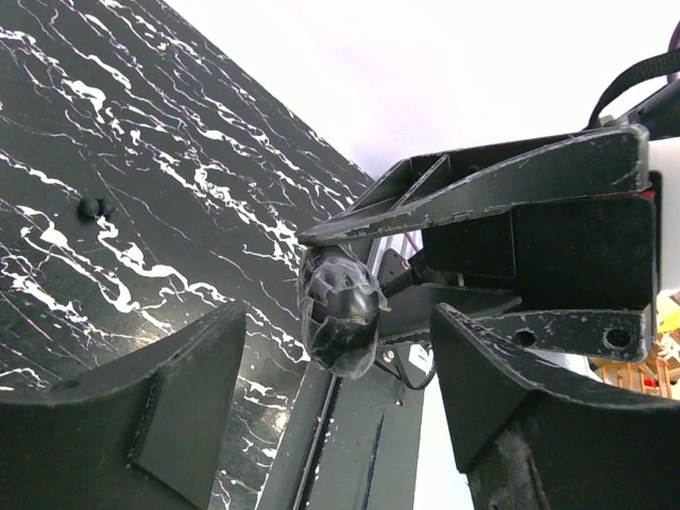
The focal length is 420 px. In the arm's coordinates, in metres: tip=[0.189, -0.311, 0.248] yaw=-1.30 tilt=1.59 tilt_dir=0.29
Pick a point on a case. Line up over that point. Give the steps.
Case: at (341, 308)
Going straight down, the gripper lands at: (336, 312)
Offset right in the image ≈ -0.011 m
Offset up in the image ≈ -0.013 m
Image right, in the arm's axes = (cos(yaw), sin(yaw)) = (cos(-1.30), sin(-1.30)) = (0.267, -0.964)
Image up, in the arm's axes = (-sin(yaw), cos(yaw)) = (0.964, 0.267)
Move = offset right * image right + offset up * image up = -0.011 * (0.267, -0.964) + (-0.013) * (0.964, 0.267) = (-0.015, 0.007) m
Goal = tip + move = (0.189, -0.311) + (-0.015, 0.007) = (0.174, -0.304) m
Distance to move = sqrt((-0.015)^2 + 0.007^2) = 0.017 m
Lined up before moving (within 0.02 m)? 0.017 < 0.02, so yes
